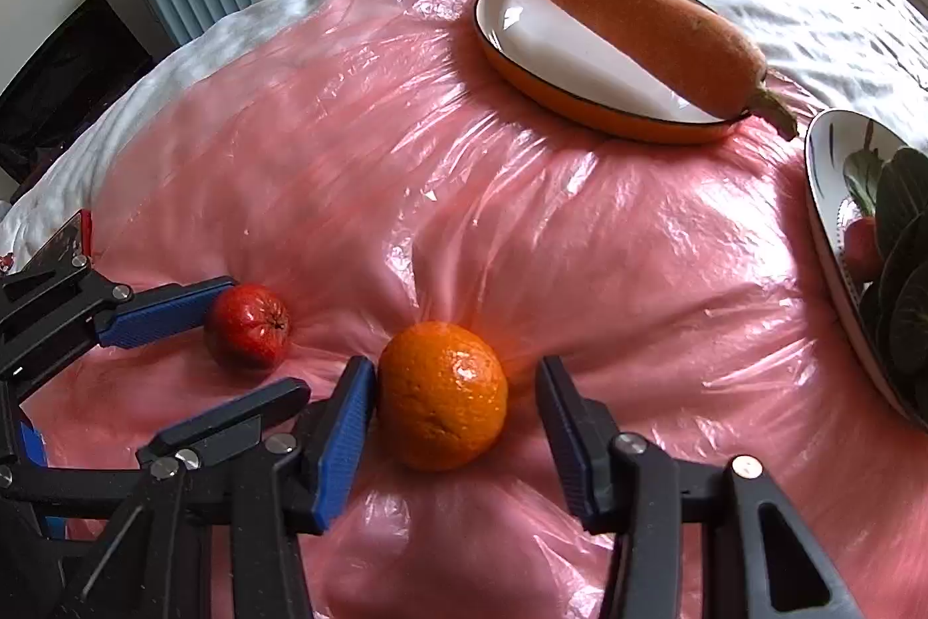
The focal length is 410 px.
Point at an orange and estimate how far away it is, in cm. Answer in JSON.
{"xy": [443, 404], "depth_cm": 9.9}
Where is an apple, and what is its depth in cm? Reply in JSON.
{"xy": [247, 323], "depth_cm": 12.2}
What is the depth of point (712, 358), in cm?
11.2
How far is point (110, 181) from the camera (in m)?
0.18
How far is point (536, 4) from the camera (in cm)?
21.5
